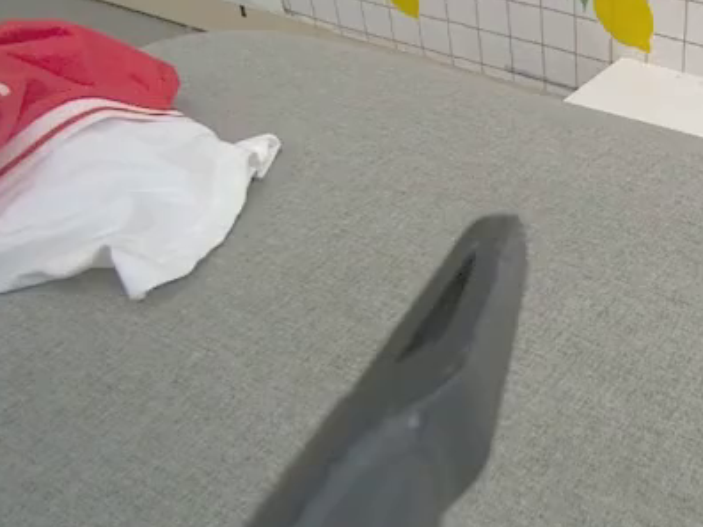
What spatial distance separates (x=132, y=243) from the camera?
39.1 centimetres

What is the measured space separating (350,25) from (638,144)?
35.85 inches

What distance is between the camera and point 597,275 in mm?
347

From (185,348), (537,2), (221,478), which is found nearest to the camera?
(221,478)

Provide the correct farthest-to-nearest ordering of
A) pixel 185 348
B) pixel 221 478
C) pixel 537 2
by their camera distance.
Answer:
pixel 537 2 > pixel 185 348 > pixel 221 478

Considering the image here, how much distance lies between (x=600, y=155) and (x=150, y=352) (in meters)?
0.218

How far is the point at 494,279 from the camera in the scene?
0.102 m

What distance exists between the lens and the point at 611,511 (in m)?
0.259

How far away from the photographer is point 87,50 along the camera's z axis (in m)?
0.483

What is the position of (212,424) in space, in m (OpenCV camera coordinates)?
(-0.041, 0.052, 0.325)

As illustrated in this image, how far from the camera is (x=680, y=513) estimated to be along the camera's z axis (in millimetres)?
253

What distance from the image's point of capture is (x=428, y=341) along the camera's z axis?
97mm

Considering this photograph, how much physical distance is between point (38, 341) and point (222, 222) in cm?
7.9

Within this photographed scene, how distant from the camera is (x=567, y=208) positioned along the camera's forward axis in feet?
1.283

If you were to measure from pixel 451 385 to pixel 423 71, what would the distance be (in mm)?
481

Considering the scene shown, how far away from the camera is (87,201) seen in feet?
1.355

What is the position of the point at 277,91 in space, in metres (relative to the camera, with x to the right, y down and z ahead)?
(-0.040, -0.099, 0.538)

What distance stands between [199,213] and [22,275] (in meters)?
0.067

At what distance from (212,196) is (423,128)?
0.114 m

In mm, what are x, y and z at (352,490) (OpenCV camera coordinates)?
(1, 19, 81)

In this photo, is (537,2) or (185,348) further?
(537,2)
